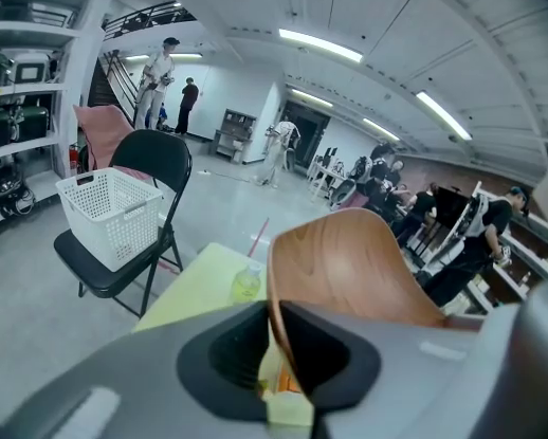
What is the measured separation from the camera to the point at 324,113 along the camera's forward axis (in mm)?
4689

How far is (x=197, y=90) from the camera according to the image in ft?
10.318

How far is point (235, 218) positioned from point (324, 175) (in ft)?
7.412

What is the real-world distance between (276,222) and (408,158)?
560.8cm

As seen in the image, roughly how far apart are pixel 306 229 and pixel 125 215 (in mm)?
468

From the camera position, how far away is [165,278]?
2.681ft

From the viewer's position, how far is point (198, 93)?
3213 millimetres

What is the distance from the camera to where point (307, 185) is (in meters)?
4.594

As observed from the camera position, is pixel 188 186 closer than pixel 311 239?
No

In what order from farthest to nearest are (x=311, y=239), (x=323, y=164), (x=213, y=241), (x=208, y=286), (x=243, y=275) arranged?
(x=323, y=164) > (x=213, y=241) > (x=208, y=286) > (x=243, y=275) > (x=311, y=239)

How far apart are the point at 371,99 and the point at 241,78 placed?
3335 millimetres

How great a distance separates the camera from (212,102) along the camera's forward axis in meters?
3.556

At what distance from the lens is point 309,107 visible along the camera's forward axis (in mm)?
4693

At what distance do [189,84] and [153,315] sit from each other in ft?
15.896

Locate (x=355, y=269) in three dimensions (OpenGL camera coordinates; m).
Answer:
(0.112, -0.068, -0.199)

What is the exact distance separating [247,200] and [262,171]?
1092 millimetres

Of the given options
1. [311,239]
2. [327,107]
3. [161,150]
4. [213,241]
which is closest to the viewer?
[311,239]

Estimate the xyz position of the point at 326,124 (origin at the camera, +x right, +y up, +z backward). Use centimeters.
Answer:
(178.5, 325.0, -482.6)

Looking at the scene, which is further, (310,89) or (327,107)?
(327,107)

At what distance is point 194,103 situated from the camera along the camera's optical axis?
3262 millimetres

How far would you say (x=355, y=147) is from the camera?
4785 millimetres

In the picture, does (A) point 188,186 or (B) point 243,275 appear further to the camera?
(A) point 188,186

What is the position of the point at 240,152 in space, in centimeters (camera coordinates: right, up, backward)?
(-85.2, 171.7, -387.0)
